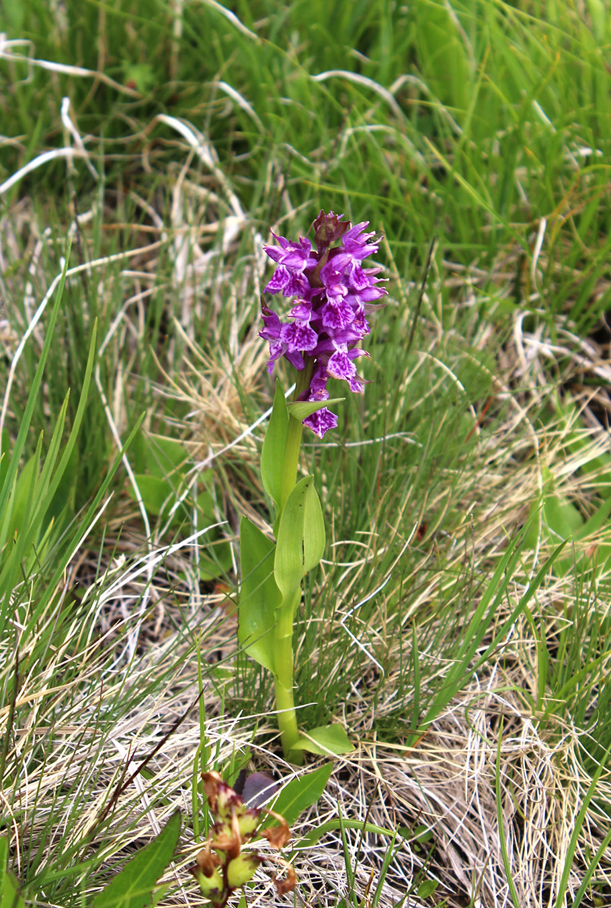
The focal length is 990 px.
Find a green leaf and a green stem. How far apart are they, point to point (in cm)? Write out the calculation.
Green leaf: at (256, 594), depth ≈ 35.5 cm
Green stem: at (288, 607), depth ≈ 34.4 cm
Offset in the image plane ≈ 1.2 cm
Depth offset = 35.5 - 34.4 = 1.1 cm
Straight-line distance = √(offset in the image plane² + depth offset²) = √(1.2² + 1.1²) = 1.6 cm
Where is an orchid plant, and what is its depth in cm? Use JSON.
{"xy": [292, 498], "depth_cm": 32.6}
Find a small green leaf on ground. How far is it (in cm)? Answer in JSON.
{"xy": [302, 793], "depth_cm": 33.6}
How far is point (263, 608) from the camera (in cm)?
35.7
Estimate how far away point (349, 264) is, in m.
0.322
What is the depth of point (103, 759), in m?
0.352
